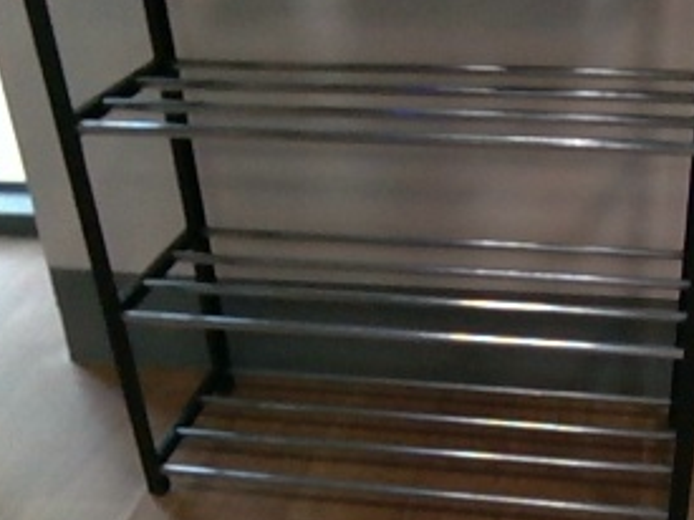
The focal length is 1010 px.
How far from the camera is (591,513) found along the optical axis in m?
0.900

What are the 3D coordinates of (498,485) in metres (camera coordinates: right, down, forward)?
(0.149, 0.223, 0.969)

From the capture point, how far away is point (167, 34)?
1010 millimetres

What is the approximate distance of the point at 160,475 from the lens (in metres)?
1.021

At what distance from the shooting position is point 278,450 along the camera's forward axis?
3.446 ft

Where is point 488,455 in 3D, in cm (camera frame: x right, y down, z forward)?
(14.0, 19.4, 97.8)

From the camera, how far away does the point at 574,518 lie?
91.5 cm

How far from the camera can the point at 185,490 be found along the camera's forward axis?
3.353ft

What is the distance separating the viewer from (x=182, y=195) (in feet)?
3.574

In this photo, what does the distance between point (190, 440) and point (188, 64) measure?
1.245 feet

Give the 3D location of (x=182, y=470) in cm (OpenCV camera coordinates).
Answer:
(-16.4, 21.3, 102.4)

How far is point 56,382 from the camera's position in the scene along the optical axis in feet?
4.049

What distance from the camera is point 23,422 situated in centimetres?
116.4
